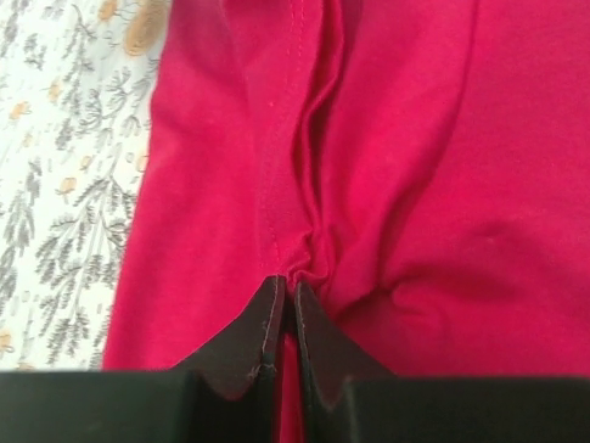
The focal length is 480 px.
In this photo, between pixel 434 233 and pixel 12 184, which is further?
pixel 12 184

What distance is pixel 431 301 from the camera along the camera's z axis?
0.142 metres

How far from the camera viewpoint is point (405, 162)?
149mm

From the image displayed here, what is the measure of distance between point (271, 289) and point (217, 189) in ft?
0.275

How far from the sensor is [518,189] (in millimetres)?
134

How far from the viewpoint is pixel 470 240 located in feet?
0.442

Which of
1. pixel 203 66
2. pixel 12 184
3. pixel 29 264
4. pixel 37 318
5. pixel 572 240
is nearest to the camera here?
pixel 572 240

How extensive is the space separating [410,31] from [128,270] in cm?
14.9

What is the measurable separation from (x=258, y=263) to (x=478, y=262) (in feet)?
0.258

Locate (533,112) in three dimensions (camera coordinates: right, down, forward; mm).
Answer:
(69, -32, 139)

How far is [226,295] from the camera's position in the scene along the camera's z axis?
0.183 m

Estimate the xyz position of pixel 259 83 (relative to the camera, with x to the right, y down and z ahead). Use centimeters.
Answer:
(-1.4, -5.5, 19.1)

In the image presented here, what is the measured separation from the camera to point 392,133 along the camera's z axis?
156 mm

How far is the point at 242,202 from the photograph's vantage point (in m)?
0.195

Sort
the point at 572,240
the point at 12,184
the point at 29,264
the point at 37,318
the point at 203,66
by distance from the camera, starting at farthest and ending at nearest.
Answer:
the point at 12,184, the point at 29,264, the point at 37,318, the point at 203,66, the point at 572,240

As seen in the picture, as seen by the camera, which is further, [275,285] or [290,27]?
[290,27]

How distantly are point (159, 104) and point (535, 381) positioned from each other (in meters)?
0.228

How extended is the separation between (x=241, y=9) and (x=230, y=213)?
0.082 meters

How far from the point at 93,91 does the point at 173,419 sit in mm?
312

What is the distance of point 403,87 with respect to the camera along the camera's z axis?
160 mm

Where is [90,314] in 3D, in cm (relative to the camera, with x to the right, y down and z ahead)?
(-10.4, 4.7, 24.0)

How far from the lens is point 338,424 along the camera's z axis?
0.037m

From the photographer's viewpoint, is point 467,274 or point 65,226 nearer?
point 467,274
